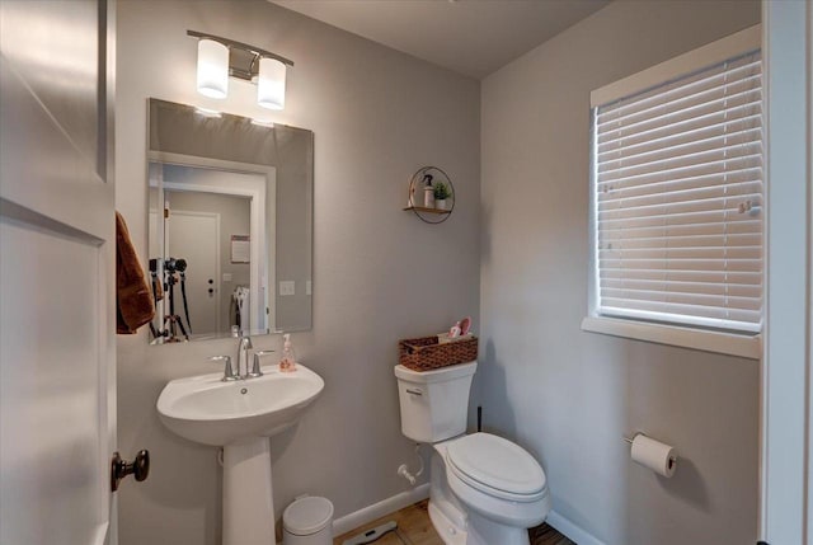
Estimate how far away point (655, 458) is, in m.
1.359
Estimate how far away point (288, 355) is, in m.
1.603
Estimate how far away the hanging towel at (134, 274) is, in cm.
106.8
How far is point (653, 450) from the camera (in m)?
1.470
